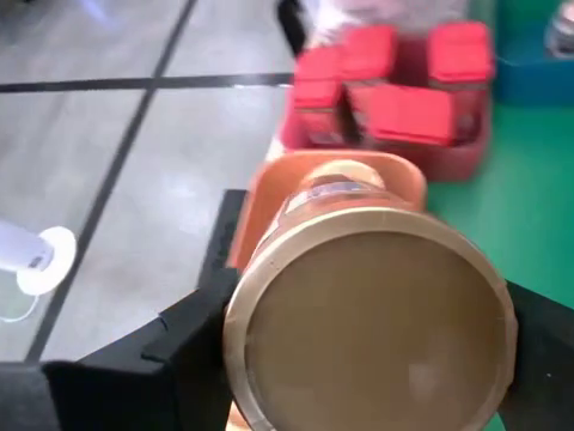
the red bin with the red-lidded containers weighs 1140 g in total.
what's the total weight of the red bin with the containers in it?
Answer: 1140 g
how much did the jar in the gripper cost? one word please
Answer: unknown
Please compute the straight-line distance between the point seen at column 372, row 317 and the surface at column 22, row 243. Answer in a sentence.
Answer: It's about 1.86 meters.
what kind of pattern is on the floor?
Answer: it has big grey tiles split up by dark straight lines.
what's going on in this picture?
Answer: a gripper is holding a jar with a round gold-brown lid over an orange tray, with red-lidded containers in a red bin behind it and a grey tiled floor off to the left.
